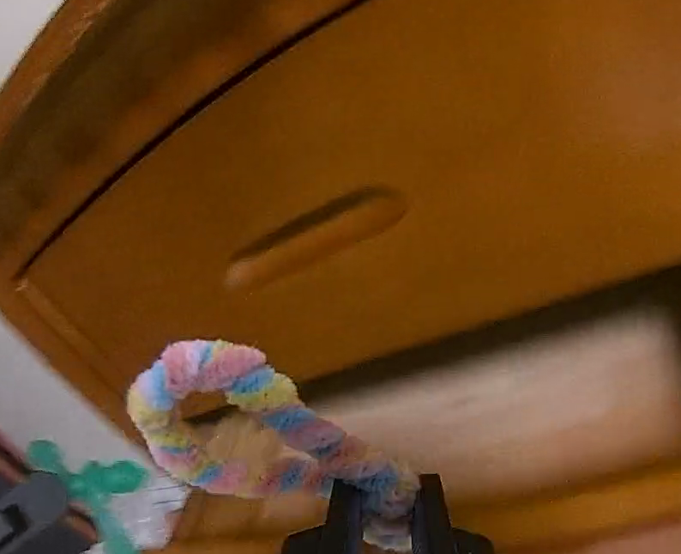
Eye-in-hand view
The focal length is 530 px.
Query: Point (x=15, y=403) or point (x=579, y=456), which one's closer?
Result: That would be point (x=579, y=456).
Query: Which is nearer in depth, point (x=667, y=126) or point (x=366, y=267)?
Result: Point (x=667, y=126) is closer.
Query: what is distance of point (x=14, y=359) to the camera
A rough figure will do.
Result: Somewhere near 1080 mm.
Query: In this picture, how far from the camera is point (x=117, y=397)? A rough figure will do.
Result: Somewhere near 335 mm.
